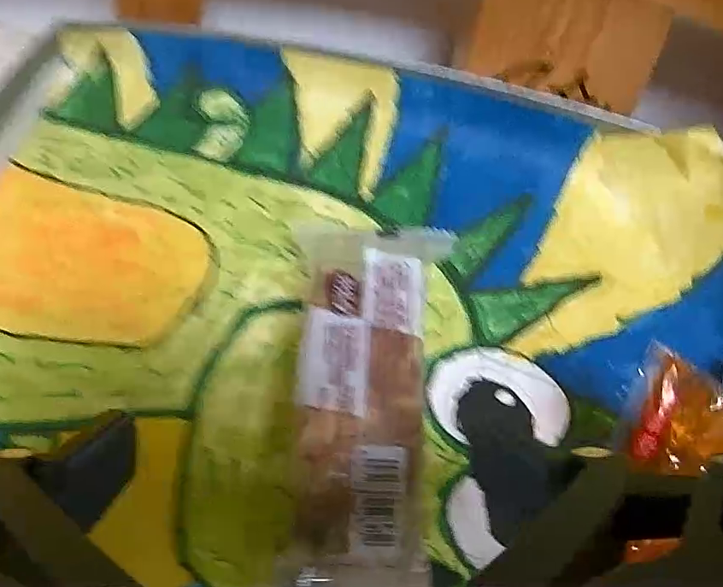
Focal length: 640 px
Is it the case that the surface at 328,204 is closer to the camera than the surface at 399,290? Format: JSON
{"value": false}
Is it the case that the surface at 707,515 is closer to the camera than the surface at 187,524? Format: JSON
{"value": true}
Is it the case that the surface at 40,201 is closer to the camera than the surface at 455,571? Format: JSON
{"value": false}
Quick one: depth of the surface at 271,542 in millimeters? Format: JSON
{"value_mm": 186}
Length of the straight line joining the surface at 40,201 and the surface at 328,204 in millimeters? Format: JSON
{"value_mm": 125}
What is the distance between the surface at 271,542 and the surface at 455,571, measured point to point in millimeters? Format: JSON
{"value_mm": 59}
